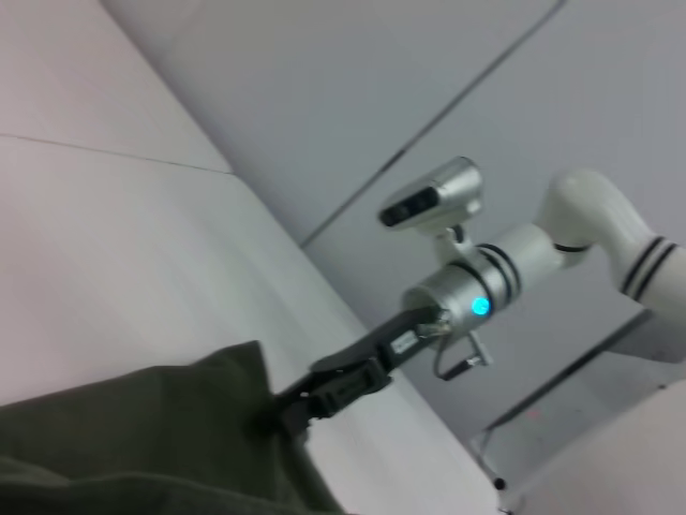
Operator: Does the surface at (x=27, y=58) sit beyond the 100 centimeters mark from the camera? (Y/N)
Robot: N
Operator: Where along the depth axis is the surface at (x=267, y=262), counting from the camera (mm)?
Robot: Roughly 821 millimeters.
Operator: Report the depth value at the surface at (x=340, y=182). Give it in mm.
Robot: Somewhere near 957 millimeters.
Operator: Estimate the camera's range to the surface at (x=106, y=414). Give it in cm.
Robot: It's about 39.0 centimeters away.
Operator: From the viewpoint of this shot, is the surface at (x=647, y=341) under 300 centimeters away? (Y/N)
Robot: Y
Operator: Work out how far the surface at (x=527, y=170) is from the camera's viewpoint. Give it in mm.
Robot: I'd say 877 millimeters.
